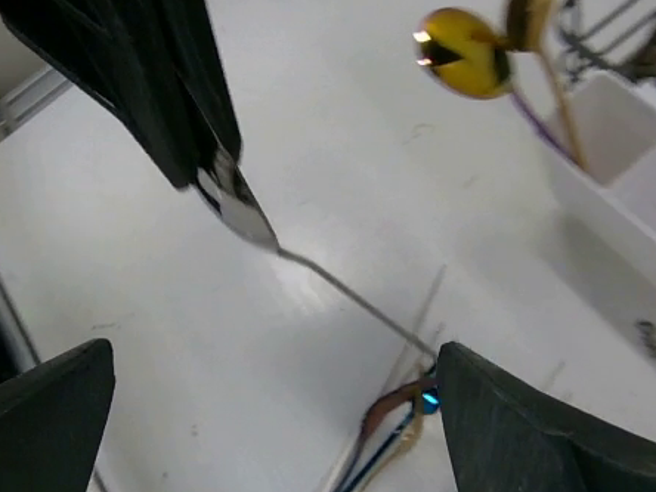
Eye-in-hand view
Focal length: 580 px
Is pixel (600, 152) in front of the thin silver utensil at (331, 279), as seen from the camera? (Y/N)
Y.
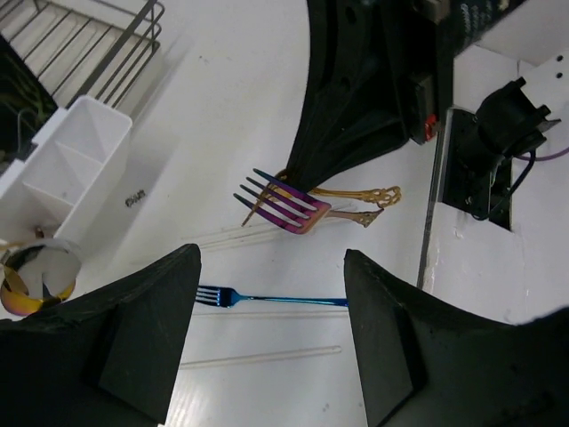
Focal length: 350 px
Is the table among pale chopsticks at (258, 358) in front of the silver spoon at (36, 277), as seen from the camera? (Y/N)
N.
